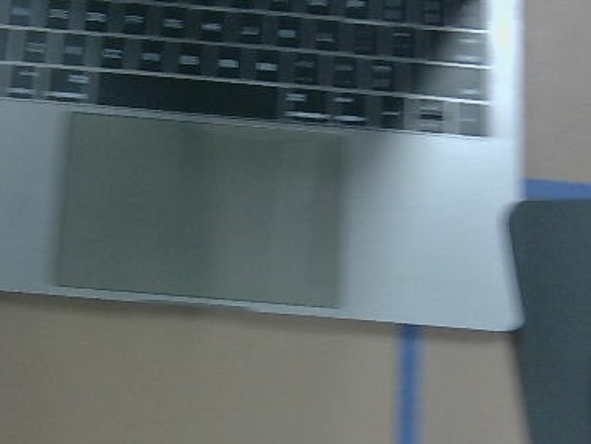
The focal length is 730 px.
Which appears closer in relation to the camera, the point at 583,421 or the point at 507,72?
the point at 583,421

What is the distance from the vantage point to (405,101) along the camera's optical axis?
365mm

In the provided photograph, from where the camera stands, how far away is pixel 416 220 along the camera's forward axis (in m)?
0.354

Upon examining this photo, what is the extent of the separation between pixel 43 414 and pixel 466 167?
0.233 metres

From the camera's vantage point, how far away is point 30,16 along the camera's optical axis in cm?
36.1

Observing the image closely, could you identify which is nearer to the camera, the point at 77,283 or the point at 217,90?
the point at 77,283

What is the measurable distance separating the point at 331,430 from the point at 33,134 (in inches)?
7.91

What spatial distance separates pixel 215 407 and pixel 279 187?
10.8cm

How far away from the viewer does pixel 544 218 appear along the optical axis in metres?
0.362

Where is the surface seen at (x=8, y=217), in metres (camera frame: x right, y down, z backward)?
(-0.137, -0.002, -0.341)

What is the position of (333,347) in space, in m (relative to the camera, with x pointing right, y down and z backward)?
(0.018, 0.059, -0.344)

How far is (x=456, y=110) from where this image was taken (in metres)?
0.366

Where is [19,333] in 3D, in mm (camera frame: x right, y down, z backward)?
(-130, 52, -335)

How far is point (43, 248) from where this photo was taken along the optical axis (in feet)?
1.113

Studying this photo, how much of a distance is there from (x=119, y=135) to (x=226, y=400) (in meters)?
0.137

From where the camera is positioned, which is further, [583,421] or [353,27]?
[353,27]

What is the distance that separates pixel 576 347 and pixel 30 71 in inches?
11.63

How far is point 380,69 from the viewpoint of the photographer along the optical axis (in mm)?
368

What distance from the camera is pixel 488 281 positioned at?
1.154ft

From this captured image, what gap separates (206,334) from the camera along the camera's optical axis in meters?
0.341

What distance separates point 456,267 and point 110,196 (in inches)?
6.66
